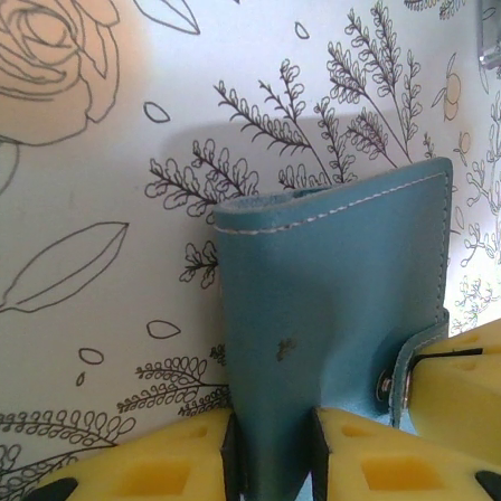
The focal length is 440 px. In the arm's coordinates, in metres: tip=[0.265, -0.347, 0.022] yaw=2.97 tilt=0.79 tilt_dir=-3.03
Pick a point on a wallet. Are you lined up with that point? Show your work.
Wallet: at (336, 303)
Where the gripper would land if lowered vertically: (275, 428)
Error right in the image: about 0.007 m
Error up in the image: about 0.029 m
Image right, in the arm's axes = (cos(yaw), sin(yaw)) = (cos(2.97), sin(2.97)) = (-0.985, 0.171)
Image up, in the arm's axes = (-sin(yaw), cos(yaw)) = (-0.171, -0.985)
Move = error right * image right + error up * image up = 0.007 * (-0.985, 0.171) + 0.029 * (-0.171, -0.985) = (-0.012, -0.027) m
Target = tip + move = (0.265, -0.347) + (-0.012, -0.027) = (0.253, -0.374) m
Distance to move = sqrt((-0.012)^2 + (-0.027)^2) = 0.030 m
Lined up (within 0.02 m)? 0.030 >= 0.02, so no
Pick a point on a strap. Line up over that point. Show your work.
Strap: at (422, 341)
Where the gripper would land if lowered vertically: (275, 428)
Error right in the image: about 0.042 m
Error up in the image: about 0.009 m
Image right, in the arm's axes = (cos(yaw), sin(yaw)) = (cos(2.97), sin(2.97)) = (-0.985, 0.171)
Image up, in the arm's axes = (-sin(yaw), cos(yaw)) = (-0.171, -0.985)
Move = error right * image right + error up * image up = 0.042 * (-0.985, 0.171) + 0.009 * (-0.171, -0.985) = (-0.043, -0.002) m
Target = tip + move = (0.265, -0.347) + (-0.043, -0.002) = (0.222, -0.349) m
Distance to move = sqrt((-0.043)^2 + (-0.002)^2) = 0.043 m
Lined up to begin with (within 0.02 m)? 0.043 >= 0.02, so no
